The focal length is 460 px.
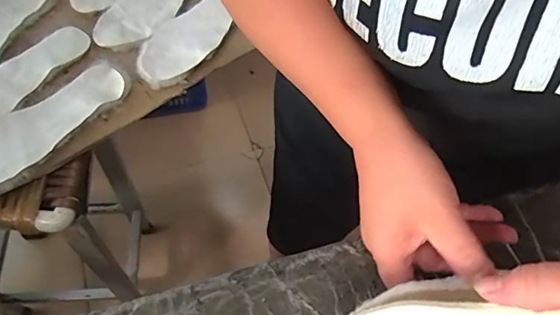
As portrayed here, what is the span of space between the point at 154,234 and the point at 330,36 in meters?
0.935

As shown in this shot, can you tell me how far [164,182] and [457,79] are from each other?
99.7 cm

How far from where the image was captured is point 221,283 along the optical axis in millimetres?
336

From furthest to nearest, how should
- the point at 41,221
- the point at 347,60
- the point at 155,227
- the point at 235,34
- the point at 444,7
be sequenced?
1. the point at 155,227
2. the point at 235,34
3. the point at 41,221
4. the point at 347,60
5. the point at 444,7

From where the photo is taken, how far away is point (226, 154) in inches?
51.97

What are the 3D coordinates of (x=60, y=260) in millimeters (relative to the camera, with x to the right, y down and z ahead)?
(-525, 247, 1068)

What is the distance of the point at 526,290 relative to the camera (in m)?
0.235

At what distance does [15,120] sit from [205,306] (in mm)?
417

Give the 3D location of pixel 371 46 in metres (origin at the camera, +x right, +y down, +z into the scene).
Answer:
(0.057, -0.070, 0.291)

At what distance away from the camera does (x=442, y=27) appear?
0.246 metres

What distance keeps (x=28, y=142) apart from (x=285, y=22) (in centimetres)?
40.5

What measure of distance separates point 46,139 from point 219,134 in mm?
743

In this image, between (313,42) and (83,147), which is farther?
(83,147)

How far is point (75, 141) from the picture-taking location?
0.584 meters

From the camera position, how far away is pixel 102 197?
101.0 centimetres

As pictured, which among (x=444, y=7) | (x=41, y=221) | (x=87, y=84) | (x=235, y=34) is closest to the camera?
(x=444, y=7)

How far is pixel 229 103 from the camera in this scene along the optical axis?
1.317m

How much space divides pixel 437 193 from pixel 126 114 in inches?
18.06

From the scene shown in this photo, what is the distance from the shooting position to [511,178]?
39.6 cm

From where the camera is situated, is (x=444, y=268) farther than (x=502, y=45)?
Yes

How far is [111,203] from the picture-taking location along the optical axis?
1.029 m

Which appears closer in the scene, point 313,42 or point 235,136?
point 313,42

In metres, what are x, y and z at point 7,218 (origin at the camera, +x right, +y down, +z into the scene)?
(-0.337, 0.076, 0.548)
